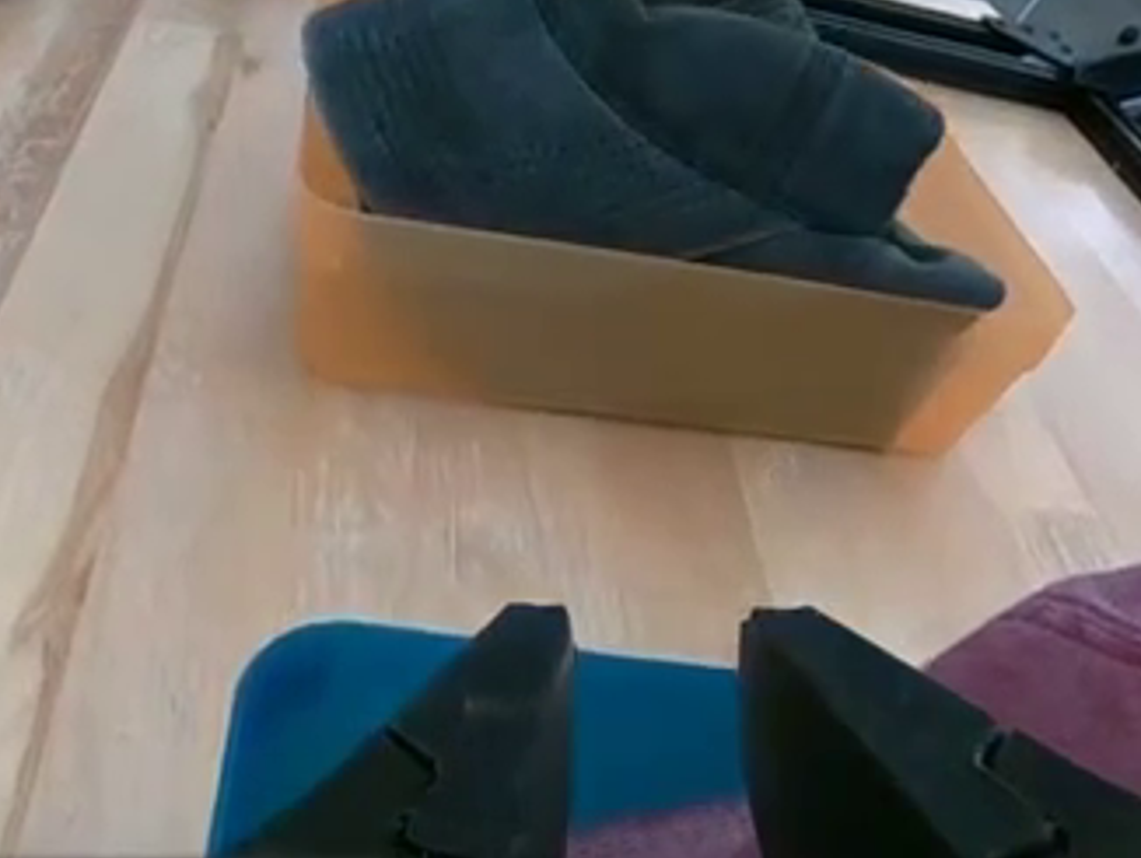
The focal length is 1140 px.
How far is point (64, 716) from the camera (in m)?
0.252
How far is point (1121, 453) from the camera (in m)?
0.438
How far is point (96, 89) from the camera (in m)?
0.447
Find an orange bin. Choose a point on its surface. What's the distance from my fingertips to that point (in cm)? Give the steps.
Where the fingertips would meet: pixel (655, 634), depth ≈ 10.9 cm
Orange bin: pixel (649, 330), depth ≈ 35.3 cm
Forward = object depth - fingertip depth = 35.3 - 10.9 = 24.4 cm
Right of the fingertips ≈ 2.2 cm
Down from the fingertips ≈ -5.3 cm
Distance = sqrt(forward^2 + right^2 + down^2) = sqrt(24.4^2 + 2.2^2 + (-5.3)^2) = 25.1 cm
